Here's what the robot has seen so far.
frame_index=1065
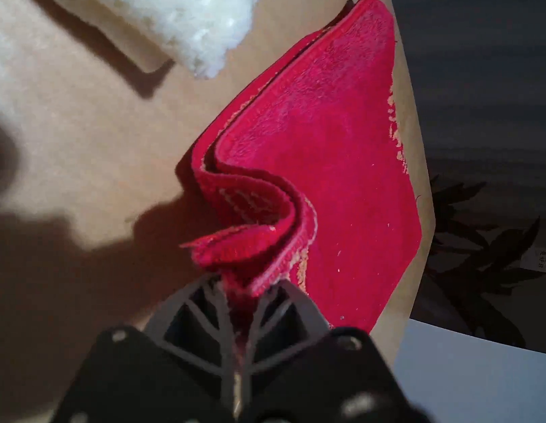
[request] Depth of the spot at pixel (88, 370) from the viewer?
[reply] around 2.6 inches
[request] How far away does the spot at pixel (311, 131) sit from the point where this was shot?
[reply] around 8.7 inches
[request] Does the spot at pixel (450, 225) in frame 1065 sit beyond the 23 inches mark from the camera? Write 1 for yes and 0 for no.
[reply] 1
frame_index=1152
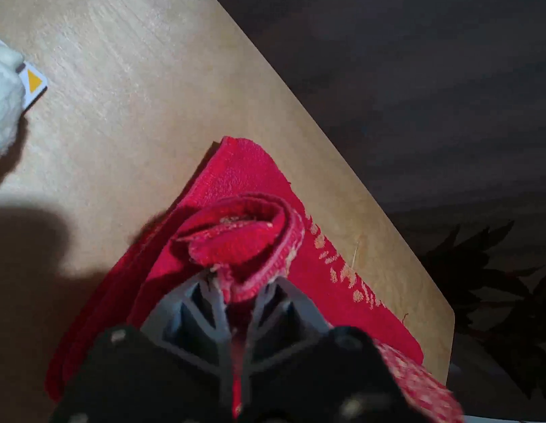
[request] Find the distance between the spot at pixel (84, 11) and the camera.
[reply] around 5.7 inches
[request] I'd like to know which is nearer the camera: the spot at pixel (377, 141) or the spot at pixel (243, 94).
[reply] the spot at pixel (243, 94)
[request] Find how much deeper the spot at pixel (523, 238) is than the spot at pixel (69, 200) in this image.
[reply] around 36.6 inches
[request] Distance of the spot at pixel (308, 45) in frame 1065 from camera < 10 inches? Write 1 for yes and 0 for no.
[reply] 1
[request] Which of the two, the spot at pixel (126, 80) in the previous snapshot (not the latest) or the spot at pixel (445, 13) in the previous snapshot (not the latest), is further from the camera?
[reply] the spot at pixel (445, 13) in the previous snapshot (not the latest)
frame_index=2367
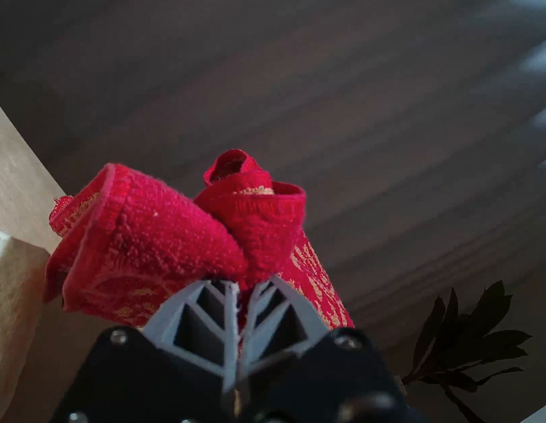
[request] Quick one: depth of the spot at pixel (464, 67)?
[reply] around 37.0 inches
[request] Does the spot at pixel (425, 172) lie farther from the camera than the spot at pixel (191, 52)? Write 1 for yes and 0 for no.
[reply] 1
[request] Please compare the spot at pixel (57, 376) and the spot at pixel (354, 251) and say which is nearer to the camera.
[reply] the spot at pixel (57, 376)
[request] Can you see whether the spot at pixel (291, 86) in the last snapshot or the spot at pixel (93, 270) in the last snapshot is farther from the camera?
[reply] the spot at pixel (291, 86) in the last snapshot
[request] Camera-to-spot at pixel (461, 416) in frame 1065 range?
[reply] around 25.2 inches
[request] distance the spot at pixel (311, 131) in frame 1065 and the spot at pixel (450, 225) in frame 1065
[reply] around 42.6 inches
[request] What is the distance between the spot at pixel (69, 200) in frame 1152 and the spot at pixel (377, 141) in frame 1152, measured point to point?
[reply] around 37.3 inches
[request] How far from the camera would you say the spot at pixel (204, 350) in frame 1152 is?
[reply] around 3.5 inches
